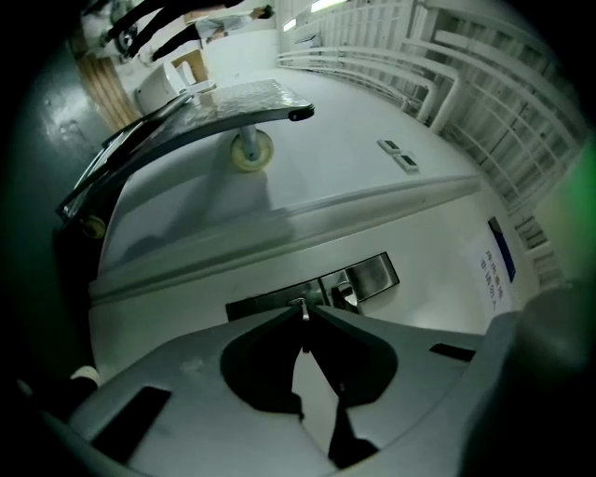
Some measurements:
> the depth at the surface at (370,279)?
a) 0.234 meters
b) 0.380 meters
a)
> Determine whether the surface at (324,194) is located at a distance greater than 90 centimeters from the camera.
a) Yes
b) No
b)
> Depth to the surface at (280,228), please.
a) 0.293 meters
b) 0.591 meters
a)
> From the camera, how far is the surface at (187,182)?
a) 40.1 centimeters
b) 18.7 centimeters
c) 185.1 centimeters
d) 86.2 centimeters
a)
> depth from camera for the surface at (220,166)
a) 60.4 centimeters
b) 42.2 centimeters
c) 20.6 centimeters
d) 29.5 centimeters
b)
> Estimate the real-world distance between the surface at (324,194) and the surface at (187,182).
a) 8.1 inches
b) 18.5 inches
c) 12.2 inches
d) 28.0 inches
b)
